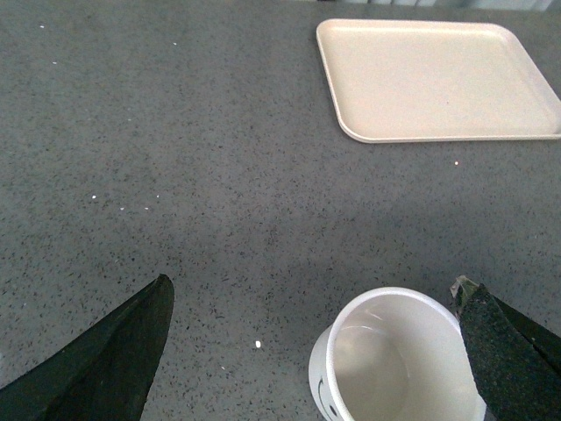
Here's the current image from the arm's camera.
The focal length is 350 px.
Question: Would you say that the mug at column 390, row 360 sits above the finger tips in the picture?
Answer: no

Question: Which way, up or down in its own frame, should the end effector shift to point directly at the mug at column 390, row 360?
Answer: down

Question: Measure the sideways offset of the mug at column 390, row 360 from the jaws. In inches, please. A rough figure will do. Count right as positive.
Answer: +3

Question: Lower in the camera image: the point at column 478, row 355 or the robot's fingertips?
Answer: the point at column 478, row 355

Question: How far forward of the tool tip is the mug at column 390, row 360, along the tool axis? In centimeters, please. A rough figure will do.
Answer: 10

